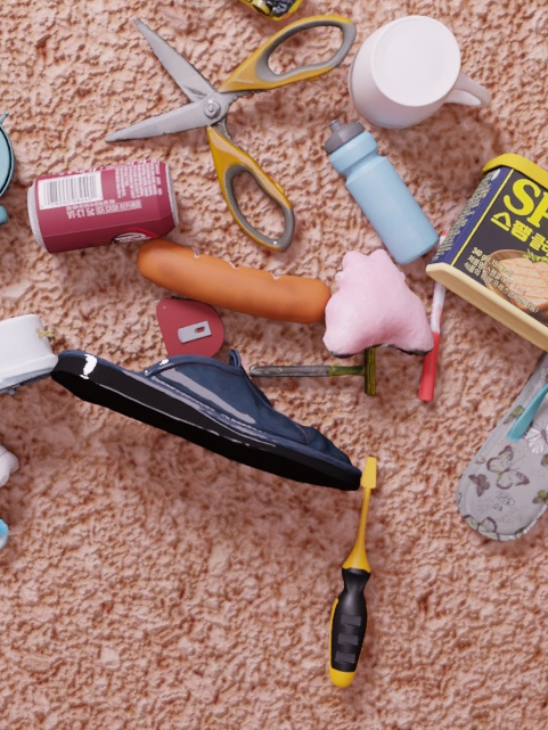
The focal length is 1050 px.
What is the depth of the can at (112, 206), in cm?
84.8
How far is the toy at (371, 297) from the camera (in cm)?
85.0
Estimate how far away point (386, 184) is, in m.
0.833
